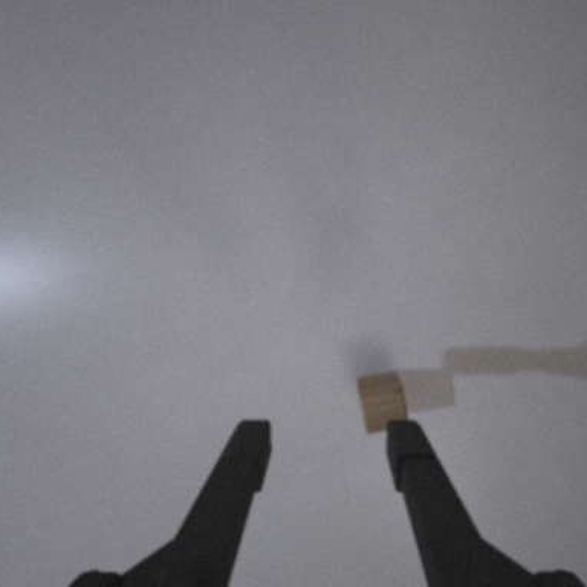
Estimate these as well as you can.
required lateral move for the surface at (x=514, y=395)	right
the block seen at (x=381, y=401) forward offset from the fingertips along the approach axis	4 centimeters
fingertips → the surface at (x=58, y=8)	20 centimeters
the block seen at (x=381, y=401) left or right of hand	right
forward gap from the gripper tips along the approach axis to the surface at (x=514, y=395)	6 centimeters
